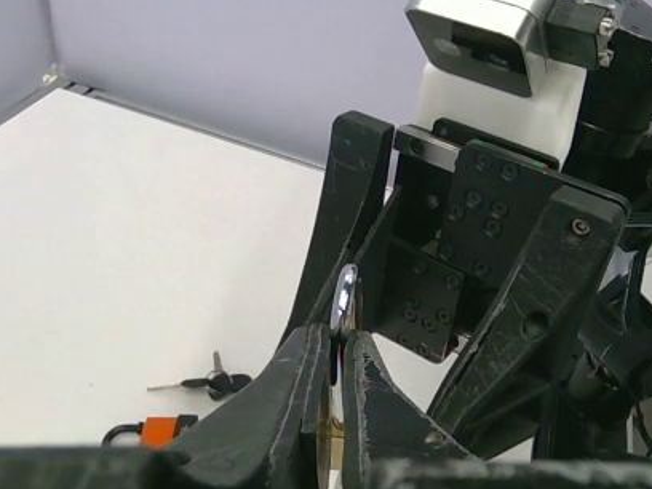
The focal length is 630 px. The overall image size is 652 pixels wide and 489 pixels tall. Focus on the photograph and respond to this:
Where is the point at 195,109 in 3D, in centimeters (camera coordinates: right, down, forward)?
(-18.3, -19.0, 90.1)

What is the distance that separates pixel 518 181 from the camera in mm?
211

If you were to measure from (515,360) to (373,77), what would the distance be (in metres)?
0.626

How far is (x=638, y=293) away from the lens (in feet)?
1.580

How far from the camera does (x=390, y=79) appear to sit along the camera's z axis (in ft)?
2.524

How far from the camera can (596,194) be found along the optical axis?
19.7 cm

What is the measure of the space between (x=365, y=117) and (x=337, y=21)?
555 millimetres

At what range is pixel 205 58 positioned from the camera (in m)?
0.843

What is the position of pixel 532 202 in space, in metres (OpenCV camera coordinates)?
(0.071, -0.014, 0.211)

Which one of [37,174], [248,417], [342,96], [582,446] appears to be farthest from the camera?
[342,96]

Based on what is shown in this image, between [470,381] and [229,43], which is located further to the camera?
[229,43]

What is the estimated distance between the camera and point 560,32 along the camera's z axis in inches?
7.34

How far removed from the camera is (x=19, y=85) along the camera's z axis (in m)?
0.865

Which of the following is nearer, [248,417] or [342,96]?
[248,417]

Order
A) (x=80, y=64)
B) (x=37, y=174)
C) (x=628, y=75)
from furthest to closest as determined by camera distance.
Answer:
(x=80, y=64) > (x=37, y=174) > (x=628, y=75)

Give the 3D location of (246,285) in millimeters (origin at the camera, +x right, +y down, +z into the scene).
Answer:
(-81, 42, 650)

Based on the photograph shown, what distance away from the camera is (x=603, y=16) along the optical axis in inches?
7.15

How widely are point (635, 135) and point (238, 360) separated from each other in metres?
0.411

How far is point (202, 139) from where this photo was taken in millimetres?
835

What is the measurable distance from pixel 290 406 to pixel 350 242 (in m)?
0.144

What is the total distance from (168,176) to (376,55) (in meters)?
0.289

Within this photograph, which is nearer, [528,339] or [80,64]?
[528,339]

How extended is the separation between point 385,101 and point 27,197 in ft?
1.415
